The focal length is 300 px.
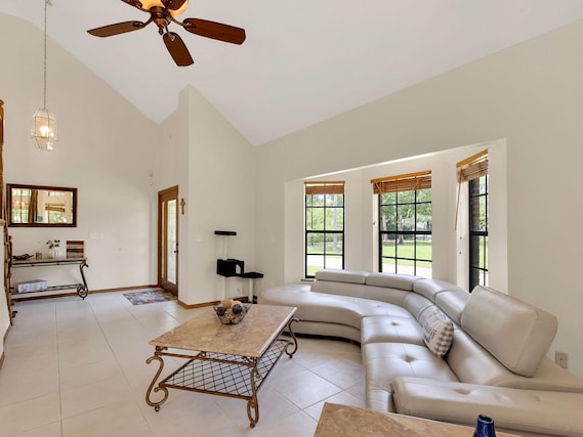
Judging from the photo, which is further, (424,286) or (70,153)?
(70,153)

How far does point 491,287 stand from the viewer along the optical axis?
298 centimetres

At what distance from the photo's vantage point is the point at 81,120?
600cm

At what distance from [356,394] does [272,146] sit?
4.23 m

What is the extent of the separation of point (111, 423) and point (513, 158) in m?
3.72

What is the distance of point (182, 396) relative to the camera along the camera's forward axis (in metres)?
2.47

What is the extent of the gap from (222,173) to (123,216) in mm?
2655

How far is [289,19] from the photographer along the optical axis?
3304 mm

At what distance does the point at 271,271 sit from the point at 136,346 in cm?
254

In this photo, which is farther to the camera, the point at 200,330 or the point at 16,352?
the point at 16,352

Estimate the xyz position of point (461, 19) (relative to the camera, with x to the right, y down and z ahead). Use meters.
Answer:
(1.43, -1.67, 2.59)

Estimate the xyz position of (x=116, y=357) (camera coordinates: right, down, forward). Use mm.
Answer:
(-1863, 1480, 3200)

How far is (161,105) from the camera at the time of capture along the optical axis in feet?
20.2

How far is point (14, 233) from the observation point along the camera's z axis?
211 inches

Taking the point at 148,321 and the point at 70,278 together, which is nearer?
the point at 148,321

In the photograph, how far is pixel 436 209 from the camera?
420 centimetres

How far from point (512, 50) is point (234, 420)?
12.0 feet

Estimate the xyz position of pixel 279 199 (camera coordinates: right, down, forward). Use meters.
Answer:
(-0.22, -0.35, 5.40)

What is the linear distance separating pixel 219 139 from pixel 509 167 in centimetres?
435

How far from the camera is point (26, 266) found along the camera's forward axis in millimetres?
5375

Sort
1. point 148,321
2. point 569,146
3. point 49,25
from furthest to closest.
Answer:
point 49,25, point 148,321, point 569,146

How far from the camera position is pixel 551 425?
1.39 m

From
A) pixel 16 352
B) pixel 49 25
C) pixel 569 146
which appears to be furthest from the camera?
pixel 49 25
